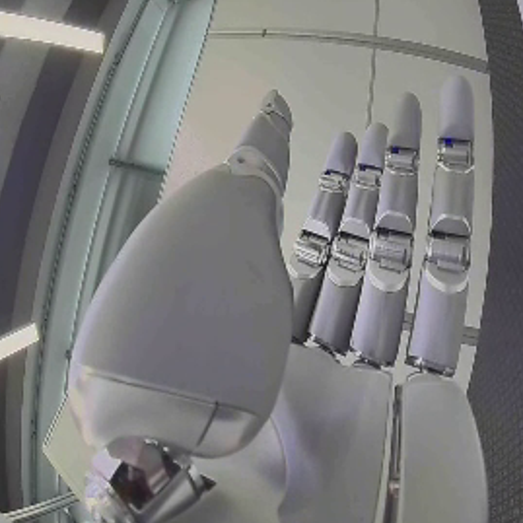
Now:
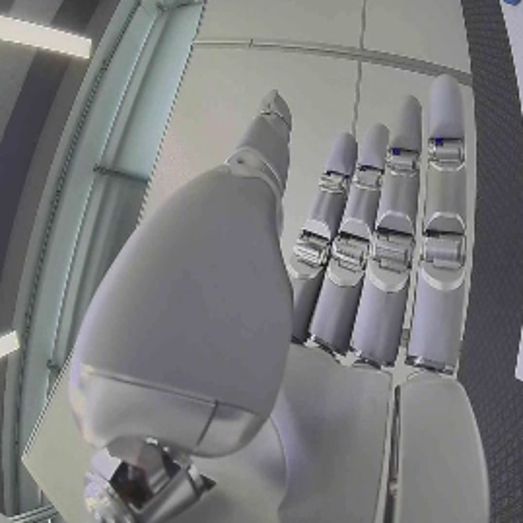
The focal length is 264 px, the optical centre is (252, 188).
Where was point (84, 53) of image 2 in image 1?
[97, 47]
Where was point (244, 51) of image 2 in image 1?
[257, 41]
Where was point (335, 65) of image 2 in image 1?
[349, 53]
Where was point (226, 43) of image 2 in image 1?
[240, 34]
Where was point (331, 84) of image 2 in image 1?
[346, 72]
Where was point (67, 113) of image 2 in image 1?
[81, 108]
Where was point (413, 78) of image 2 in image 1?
[426, 65]
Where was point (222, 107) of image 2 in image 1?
[237, 98]
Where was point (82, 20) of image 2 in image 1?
[94, 15]
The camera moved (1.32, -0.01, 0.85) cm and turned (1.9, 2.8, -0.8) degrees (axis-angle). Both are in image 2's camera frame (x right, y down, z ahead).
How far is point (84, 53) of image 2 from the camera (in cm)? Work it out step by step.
Same point in image 1: (97, 47)
Lens distortion: too large to triangulate
Depth: about 121.5 cm
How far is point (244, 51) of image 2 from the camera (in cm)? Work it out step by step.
Same point in image 1: (257, 41)
Lens distortion: too large to triangulate
Depth: about 102.9 cm
